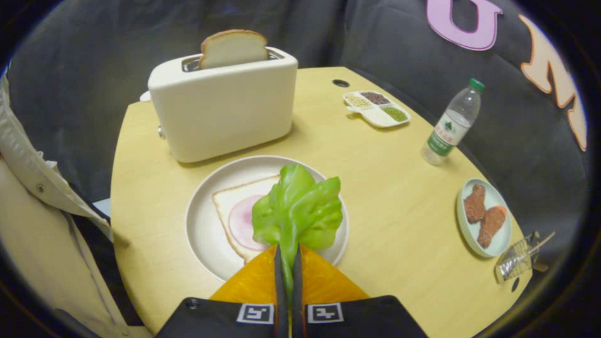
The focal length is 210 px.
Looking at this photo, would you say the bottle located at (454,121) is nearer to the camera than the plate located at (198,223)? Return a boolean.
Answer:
False
